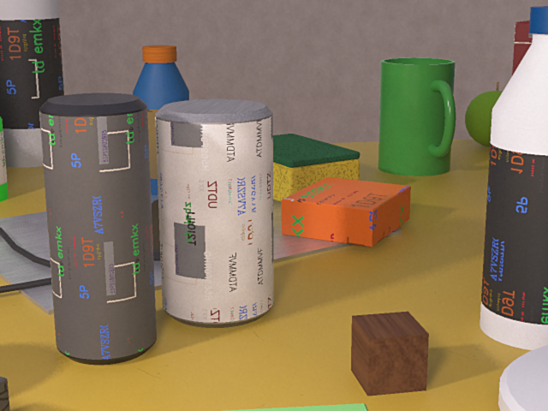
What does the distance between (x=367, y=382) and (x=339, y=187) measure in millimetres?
294

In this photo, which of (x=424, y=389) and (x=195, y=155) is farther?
(x=195, y=155)

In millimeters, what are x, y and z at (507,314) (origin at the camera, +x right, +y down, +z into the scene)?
(125, 58, 477)

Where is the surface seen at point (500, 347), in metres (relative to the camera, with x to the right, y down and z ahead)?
(0.121, 0.076, 0.477)

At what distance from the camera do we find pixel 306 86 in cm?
371.3

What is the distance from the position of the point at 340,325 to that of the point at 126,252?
13.6 cm

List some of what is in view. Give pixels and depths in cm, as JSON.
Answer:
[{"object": "can", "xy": [216, 211], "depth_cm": 48.3}]

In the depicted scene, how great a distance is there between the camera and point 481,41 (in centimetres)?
324.0

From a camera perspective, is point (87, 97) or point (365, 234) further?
point (365, 234)

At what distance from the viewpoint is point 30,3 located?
0.888 metres

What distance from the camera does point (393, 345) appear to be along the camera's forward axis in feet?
1.373

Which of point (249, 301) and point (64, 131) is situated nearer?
point (64, 131)

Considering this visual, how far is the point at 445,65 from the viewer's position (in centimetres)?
85.6

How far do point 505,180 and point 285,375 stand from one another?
0.152 meters

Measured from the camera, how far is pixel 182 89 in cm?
78.4

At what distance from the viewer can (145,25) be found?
4.155 m

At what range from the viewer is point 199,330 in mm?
501

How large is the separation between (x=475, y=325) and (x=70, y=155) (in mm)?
244
